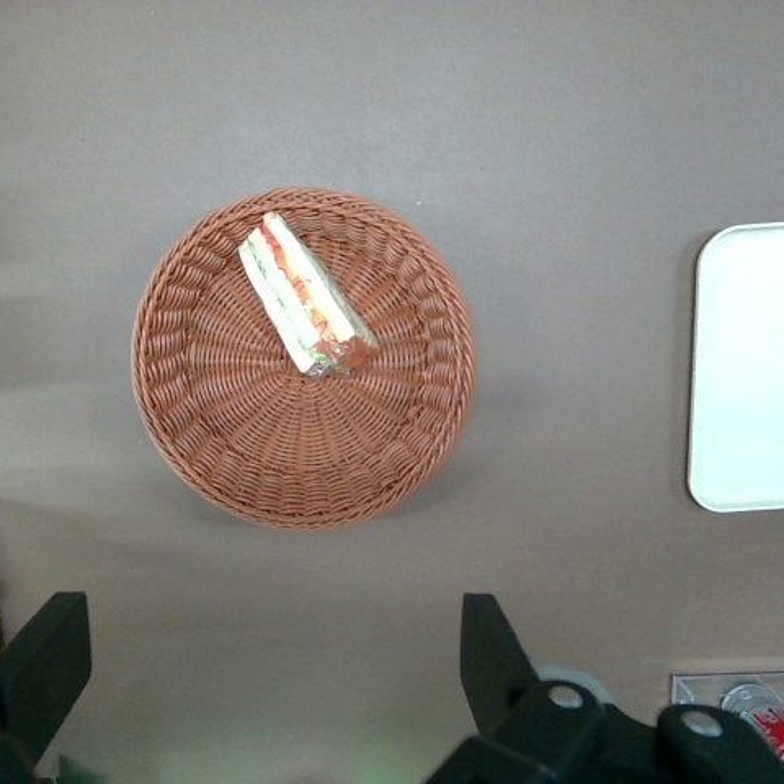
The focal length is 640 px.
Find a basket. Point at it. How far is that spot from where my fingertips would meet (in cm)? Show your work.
Where the fingertips would meet: pixel (280, 603), depth ≈ 16.3 cm
Basket: pixel (226, 474), depth ≈ 58.0 cm
Ahead = object depth - fingertip depth = 58.0 - 16.3 = 41.7 cm
Right of the fingertips ≈ -8.1 cm
Down from the fingertips ≈ 1.5 cm
Straight-line distance = √(ahead² + right² + down²) = √(41.7² + (-8.1)² + 1.5²) = 42.5 cm
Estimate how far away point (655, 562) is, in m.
0.621
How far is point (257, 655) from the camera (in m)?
0.656
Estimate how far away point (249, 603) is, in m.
0.645
